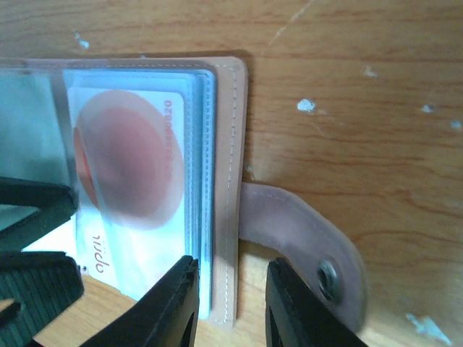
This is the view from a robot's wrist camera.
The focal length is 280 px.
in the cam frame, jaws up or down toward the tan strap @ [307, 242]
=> To point right at the tan strap @ [307, 242], the image-frame shift for the gripper is up.
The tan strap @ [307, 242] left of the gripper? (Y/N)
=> N
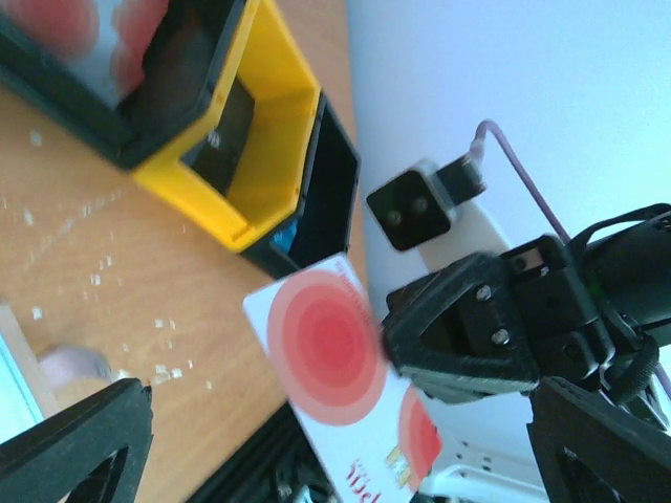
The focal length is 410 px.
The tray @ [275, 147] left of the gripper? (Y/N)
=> Y
